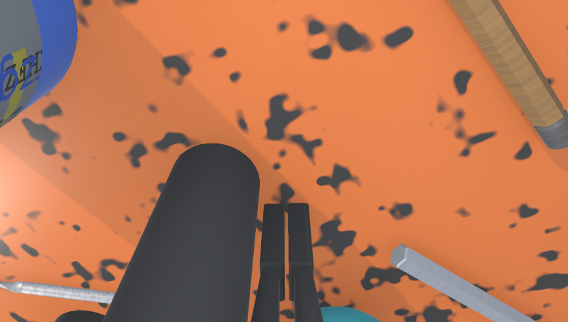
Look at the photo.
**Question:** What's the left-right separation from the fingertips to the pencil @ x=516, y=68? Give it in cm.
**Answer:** right by 4.8

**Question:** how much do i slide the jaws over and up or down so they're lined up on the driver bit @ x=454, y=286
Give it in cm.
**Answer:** right by 4.9 / down by 2.1

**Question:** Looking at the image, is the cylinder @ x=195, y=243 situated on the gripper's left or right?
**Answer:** left

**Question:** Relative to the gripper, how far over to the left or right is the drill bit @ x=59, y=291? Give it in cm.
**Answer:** left by 6.9

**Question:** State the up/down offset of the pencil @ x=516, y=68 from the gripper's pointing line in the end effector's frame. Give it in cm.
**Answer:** up by 4.4

